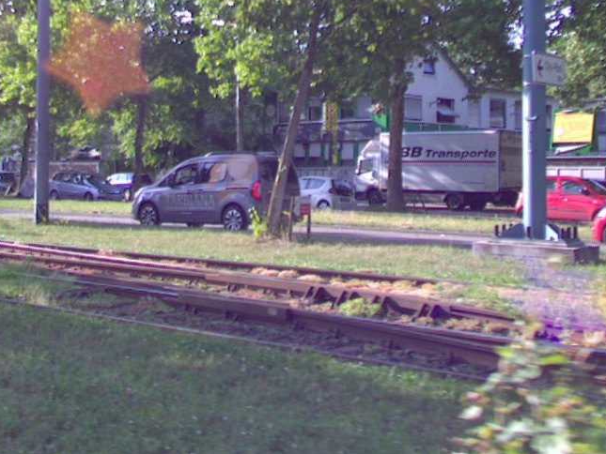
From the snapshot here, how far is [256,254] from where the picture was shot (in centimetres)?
1534

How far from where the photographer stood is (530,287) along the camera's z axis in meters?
10.8

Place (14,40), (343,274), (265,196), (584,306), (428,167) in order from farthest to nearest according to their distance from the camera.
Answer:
(428,167) → (14,40) → (265,196) → (343,274) → (584,306)

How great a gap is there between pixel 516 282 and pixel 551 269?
1.50m

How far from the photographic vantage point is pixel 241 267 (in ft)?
43.9

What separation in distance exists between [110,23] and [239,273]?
2973cm

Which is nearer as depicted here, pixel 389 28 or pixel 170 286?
pixel 170 286

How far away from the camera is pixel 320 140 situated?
190 feet

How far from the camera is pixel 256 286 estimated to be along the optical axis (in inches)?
437

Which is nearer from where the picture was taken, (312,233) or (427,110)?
(312,233)

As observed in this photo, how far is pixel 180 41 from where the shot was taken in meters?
41.8

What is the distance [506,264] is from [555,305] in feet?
14.8

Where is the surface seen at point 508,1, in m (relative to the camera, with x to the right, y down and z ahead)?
(5.70, -6.16, 26.49)

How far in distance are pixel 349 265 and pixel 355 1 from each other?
17.3 feet

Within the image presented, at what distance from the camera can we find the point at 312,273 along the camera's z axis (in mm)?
12656

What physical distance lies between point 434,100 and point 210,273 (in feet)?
160

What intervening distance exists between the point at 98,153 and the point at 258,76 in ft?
145

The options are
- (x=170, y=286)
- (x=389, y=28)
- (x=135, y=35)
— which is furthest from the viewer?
(x=135, y=35)

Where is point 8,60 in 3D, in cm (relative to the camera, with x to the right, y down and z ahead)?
(-1269, -693, 3893)

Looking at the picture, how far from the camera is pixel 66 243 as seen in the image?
17.1m

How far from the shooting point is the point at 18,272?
459 inches

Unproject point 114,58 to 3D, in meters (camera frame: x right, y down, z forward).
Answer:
(-7.74, -6.70, 37.49)

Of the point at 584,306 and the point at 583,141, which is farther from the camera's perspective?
the point at 583,141
